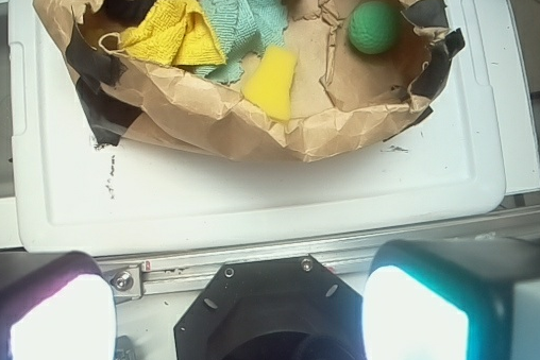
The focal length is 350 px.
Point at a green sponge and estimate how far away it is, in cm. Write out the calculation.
Position in the image: (375, 27)
Edge pixels: (374, 0), (374, 54)
Size in the image = 54 - 0 = 54 px
Physical size ≈ 4.1 cm
Depth = focal length × physical size / size in the image = 350 × 4.1 / 54 = 26.6 cm
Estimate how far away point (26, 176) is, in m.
0.301
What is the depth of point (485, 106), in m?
0.282
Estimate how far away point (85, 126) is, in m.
0.303
